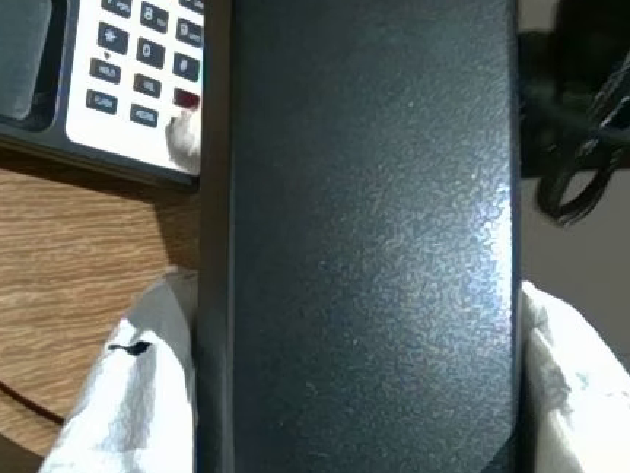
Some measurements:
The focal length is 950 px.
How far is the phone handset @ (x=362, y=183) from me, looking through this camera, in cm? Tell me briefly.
The phone handset @ (x=362, y=183) lies at roughly 9.6 centimetres from the camera.
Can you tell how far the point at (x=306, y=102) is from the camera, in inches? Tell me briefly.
Seen from the camera, the point at (x=306, y=102) lies at a depth of 3.8 inches.
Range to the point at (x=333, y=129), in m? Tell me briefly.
The range from the camera to the point at (x=333, y=129) is 0.097 metres.
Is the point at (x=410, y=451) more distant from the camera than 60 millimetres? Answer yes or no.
Yes.
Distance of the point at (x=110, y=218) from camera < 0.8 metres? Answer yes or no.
Yes.
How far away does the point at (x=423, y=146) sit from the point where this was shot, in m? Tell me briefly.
Looking through the camera, the point at (x=423, y=146) is about 0.097 metres away.
